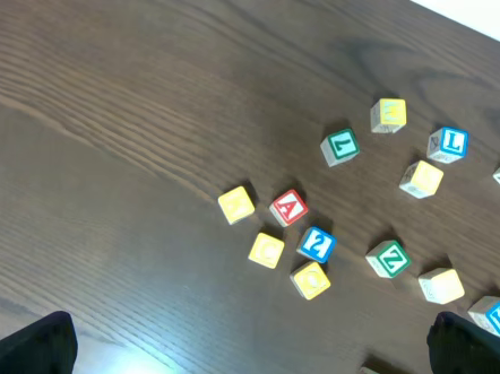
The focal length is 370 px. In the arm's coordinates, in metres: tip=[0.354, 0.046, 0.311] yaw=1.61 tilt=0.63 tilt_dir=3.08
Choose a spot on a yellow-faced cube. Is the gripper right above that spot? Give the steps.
Yellow-faced cube: at (267, 248)
Where the gripper would land: (225, 283)
Error right in the picture ≈ 0.043 m
Error up in the picture ≈ 0.038 m
Picture right, in the arm's axes = (cos(yaw), sin(yaw)) = (cos(1.61), sin(1.61)) = (-0.039, 0.999)
Picture up, in the arm's axes = (-sin(yaw), cos(yaw)) = (-0.999, -0.039)
Move = error right × picture right + error up × picture up = 0.043 × (-0.039, 0.999) + 0.038 × (-0.999, -0.039) = (-0.040, 0.041) m
Target = tip + move = (0.354, 0.046) + (-0.040, 0.041) = (0.314, 0.087) m
Length of the move = √((-0.040)² + 0.041²) = 0.057 m
Lined up (within 0.02 m)? 0.057 ≥ 0.02, so no
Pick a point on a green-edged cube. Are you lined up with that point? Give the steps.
Green-edged cube: at (388, 259)
Where the gripper would land: (225, 283)
Error right in the picture ≈ 0.173 m
Error up in the picture ≈ 0.028 m
Picture right, in the arm's axes = (cos(yaw), sin(yaw)) = (cos(1.61), sin(1.61)) = (-0.039, 0.999)
Picture up, in the arm's axes = (-sin(yaw), cos(yaw)) = (-0.999, -0.039)
Move = error right × picture right + error up × picture up = 0.173 × (-0.039, 0.999) + 0.028 × (-0.999, -0.039) = (-0.035, 0.172) m
Target = tip + move = (0.354, 0.046) + (-0.035, 0.172) = (0.319, 0.218) m
Length of the move = √((-0.035)² + 0.172²) = 0.176 m
Lined up (within 0.02 m)? 0.176 ≥ 0.02, so no
